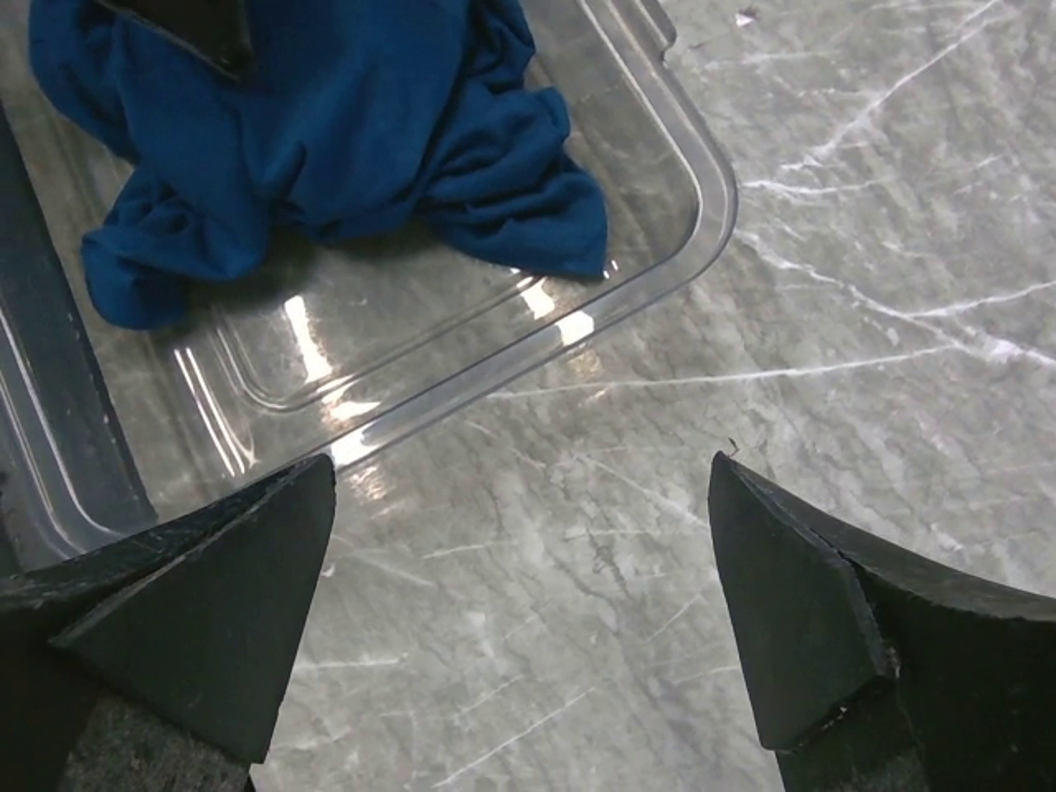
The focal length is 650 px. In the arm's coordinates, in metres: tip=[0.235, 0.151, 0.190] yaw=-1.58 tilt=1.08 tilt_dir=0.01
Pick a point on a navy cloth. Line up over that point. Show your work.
Navy cloth: at (383, 114)
Where the gripper would land: (547, 504)
Gap right in the picture: about -0.073 m
Gap up in the picture: about 0.174 m
Picture right, in the arm's axes = (cos(yaw), sin(yaw)) = (cos(-1.58), sin(-1.58)) = (-0.009, -1.000)
Picture up, in the arm's axes = (-sin(yaw), cos(yaw)) = (1.000, -0.009)
Move = gap right * picture right + gap up * picture up = -0.073 * (-0.009, -1.000) + 0.174 * (1.000, -0.009) = (0.175, 0.071) m
New position = tip + move = (0.235, 0.151) + (0.175, 0.071) = (0.410, 0.222) m
Length of the move = sqrt(0.175^2 + 0.071^2) = 0.189 m
Lined up before moving (within 0.02 m)? 0.189 >= 0.02, so no
